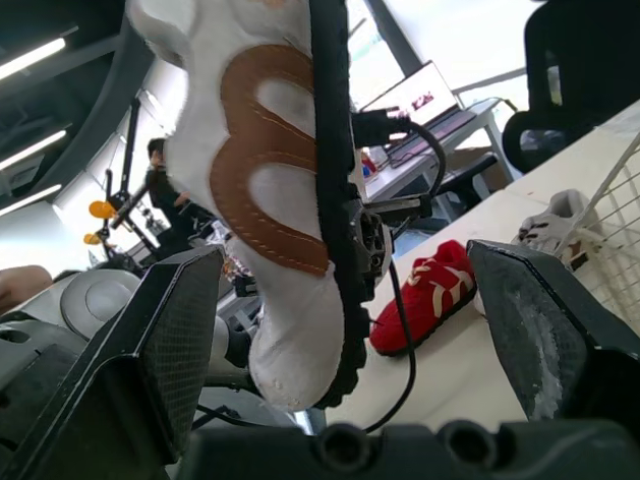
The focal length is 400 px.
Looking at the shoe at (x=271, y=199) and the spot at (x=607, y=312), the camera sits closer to the spot at (x=607, y=312).
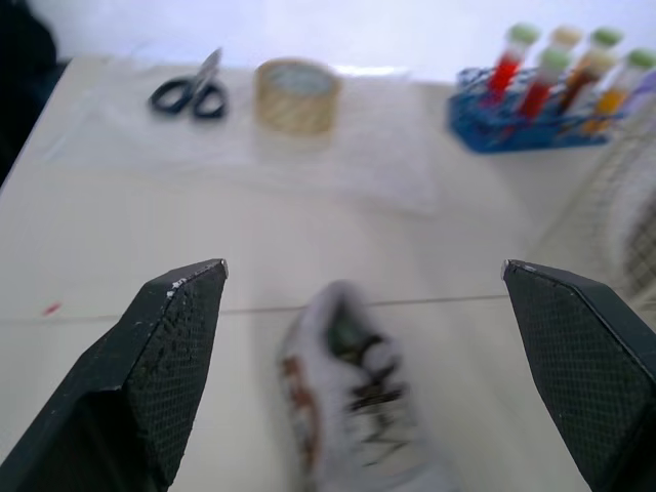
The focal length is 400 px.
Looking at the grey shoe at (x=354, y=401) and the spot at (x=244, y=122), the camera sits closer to the grey shoe at (x=354, y=401).
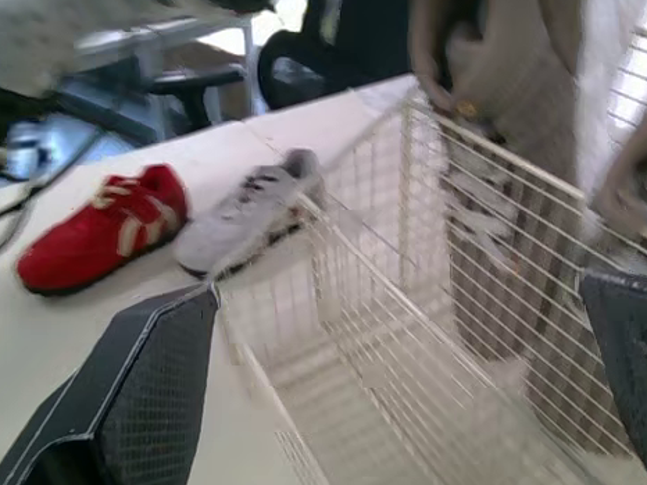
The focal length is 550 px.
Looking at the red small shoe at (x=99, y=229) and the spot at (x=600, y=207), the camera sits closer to the spot at (x=600, y=207).
